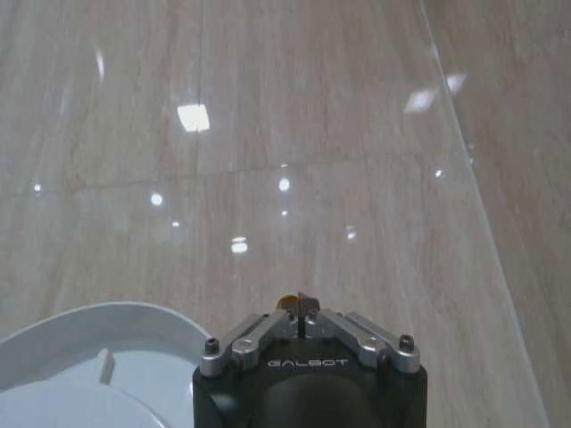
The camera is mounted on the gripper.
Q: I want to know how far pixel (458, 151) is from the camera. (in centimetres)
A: Depth: 67.7cm.
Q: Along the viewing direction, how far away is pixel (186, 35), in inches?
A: Roughly 31.5in.
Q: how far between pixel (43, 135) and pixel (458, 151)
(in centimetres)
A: Roughly 99.7cm in a straight line.
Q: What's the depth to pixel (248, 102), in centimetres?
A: About 72.2cm from the camera.
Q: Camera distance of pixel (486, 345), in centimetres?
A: It's about 55.3cm away.
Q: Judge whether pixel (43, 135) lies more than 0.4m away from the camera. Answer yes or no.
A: yes
